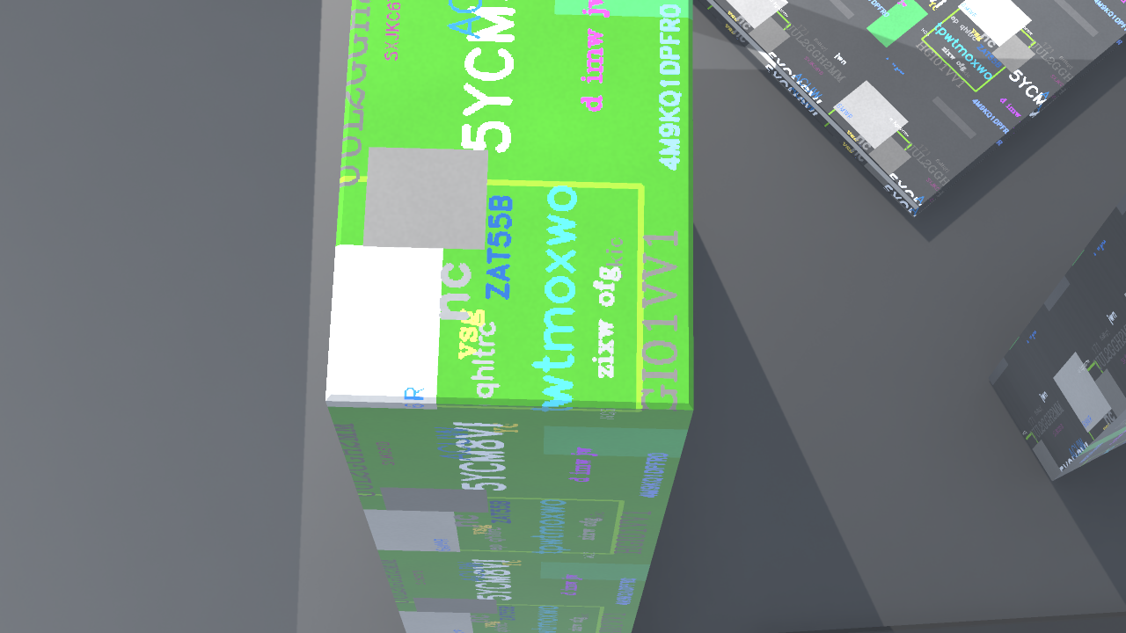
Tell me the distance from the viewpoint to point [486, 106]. Approx. 30.0 cm
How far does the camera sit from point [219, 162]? Approx. 61.0 cm
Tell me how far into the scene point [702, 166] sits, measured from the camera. Approx. 61.3 cm
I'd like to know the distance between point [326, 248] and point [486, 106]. Approx. 30.8 cm
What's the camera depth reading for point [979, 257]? Approx. 60.3 cm
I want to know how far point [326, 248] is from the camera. Approx. 60.1 cm
